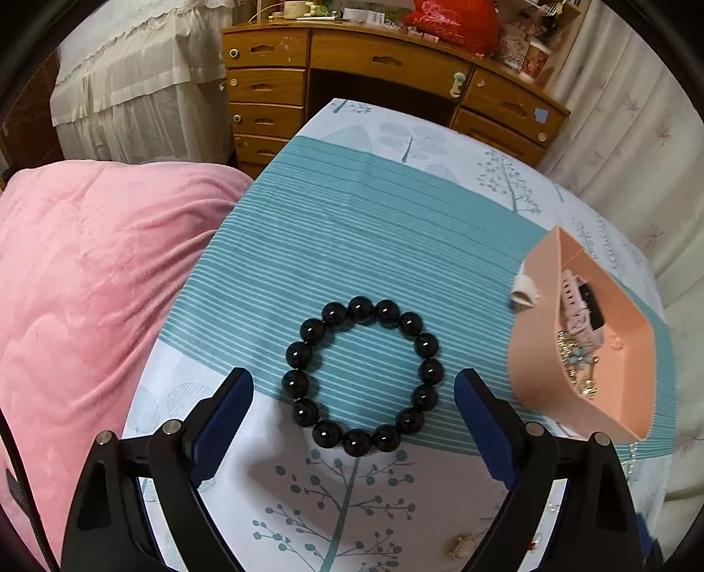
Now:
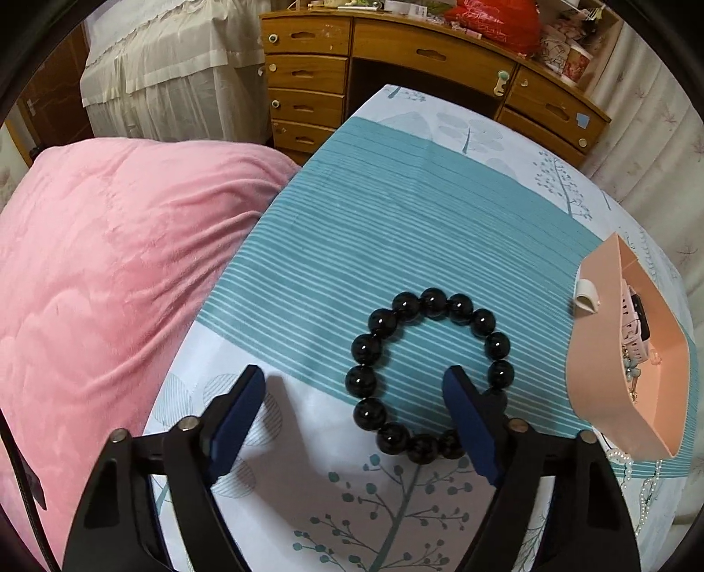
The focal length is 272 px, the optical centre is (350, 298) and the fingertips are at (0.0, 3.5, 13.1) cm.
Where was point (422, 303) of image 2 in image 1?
[349, 311]
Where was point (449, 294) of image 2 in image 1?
[377, 300]
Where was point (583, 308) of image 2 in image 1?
[520, 303]
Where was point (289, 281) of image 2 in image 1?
[235, 299]
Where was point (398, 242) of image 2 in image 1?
[331, 255]
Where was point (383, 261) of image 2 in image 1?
[317, 275]
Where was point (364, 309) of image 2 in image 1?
[300, 320]
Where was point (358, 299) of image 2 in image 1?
[294, 312]
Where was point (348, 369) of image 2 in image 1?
[284, 374]
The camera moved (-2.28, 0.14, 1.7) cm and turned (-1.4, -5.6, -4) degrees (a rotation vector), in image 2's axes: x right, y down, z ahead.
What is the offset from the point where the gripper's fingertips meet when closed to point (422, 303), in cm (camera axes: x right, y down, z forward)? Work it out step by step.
In image 1: (349, 311)
Lens distortion: small
With the camera's turn undone = (349, 311) rotated by (1.4, 5.6, 4) degrees = (375, 305)
Shift in x = 375 - 422 = -47 px
Pixels from centre = 375 - 350 = 25 px
Depth = (focal length * move right - pixels from centre * move ahead) / shift = (272 * (-2.28) - 25 * 1.7) / (-47) = (-620.16 - 42.5) / (-47) = -662.66 / (-47) = 14.1 cm
Right of the camera ≈ 3.9 cm
Down from the camera ≈ 0.3 cm
From the fingertips = (right, down, depth) - fingertips = (3.9, 0.3, 14.1) - (0.0, 3.5, 13.1) = (3.9, -3.2, 1.0) cm
Between the fingers? no
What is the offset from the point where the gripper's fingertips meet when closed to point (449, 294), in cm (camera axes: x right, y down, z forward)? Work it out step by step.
In image 1: (377, 300)
Lens distortion: too large to triangulate
Estimated depth ≈ 14.9 cm
Right of the camera ≈ 5.7 cm
Down from the camera ≈ -0.3 cm
From the fingertips = (right, down, depth) - fingertips = (5.7, -0.3, 14.9) - (0.0, 3.5, 13.1) = (5.7, -3.8, 1.8) cm
Between the fingers? no
